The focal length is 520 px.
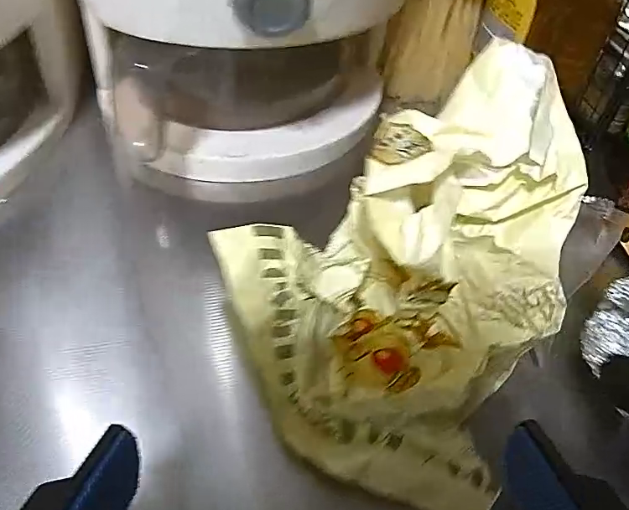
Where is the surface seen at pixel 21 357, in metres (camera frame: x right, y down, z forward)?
(-0.109, 0.036, 0.167)

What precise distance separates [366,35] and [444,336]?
0.508 ft

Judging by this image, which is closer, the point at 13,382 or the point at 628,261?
the point at 13,382

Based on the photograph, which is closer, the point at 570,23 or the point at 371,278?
the point at 371,278

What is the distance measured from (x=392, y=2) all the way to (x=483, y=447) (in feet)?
0.580

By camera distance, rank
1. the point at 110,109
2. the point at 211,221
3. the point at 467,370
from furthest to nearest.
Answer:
the point at 110,109, the point at 211,221, the point at 467,370

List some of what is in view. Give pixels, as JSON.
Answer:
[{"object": "yellow wrapper", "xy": [411, 286]}]

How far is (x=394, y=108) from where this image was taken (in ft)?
0.910

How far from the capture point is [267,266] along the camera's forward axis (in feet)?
0.573

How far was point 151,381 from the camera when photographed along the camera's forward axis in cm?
16.9

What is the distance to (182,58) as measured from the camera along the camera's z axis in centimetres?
18.7

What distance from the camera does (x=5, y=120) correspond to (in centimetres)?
21.0

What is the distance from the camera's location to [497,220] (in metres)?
0.144

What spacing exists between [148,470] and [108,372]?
0.127 ft

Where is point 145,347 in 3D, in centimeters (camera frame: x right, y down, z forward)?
(-6.1, 3.3, 17.7)

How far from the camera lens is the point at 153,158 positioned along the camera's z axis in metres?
0.229

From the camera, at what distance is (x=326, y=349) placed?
164 mm

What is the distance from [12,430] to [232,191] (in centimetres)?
13.6
